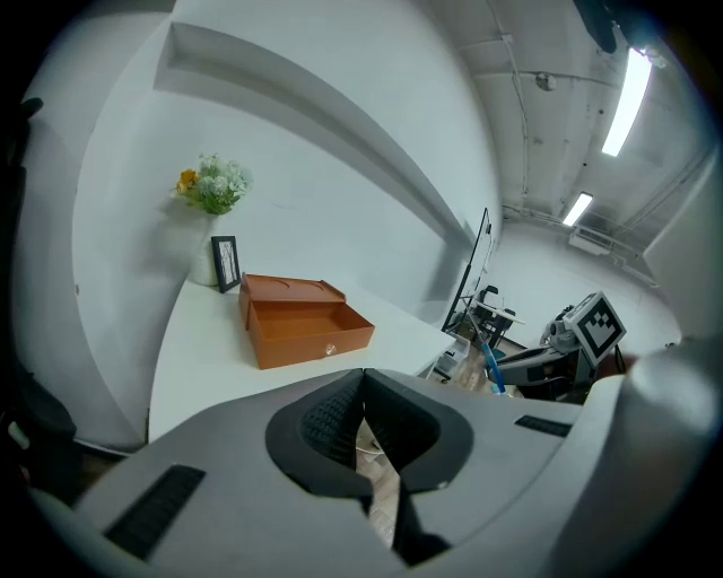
(1) Order the surface at (398, 323) and the orange box located at (303, 321) by distance to the camera: which is closest?
A. the orange box located at (303, 321)
B. the surface at (398, 323)
Solution: A. the orange box located at (303, 321)
(2) Order the surface at (514, 277) and the surface at (478, 272) by distance to the camera: which is closest?
A. the surface at (478, 272)
B. the surface at (514, 277)
Solution: A. the surface at (478, 272)
(3) Order the surface at (270, 231) and the surface at (397, 263) by distance to the camera: which is closest?
A. the surface at (397, 263)
B. the surface at (270, 231)
Solution: B. the surface at (270, 231)
(4) Order the surface at (356, 228) and the surface at (276, 370) by distance to the camera: which is closest?
A. the surface at (276, 370)
B. the surface at (356, 228)
Solution: A. the surface at (276, 370)
(5) Kindly provide the distance between the orange box located at (303, 321) and the surface at (356, 228).
A. 0.64 meters
B. 1.37 meters
C. 0.44 meters
D. 0.94 meters
Solution: A. 0.64 meters
(6) How far does the surface at (397, 263) sit from the surface at (276, 370)?
A. 1.15 meters
B. 0.12 meters
C. 0.26 meters
D. 0.55 meters
Solution: A. 1.15 meters
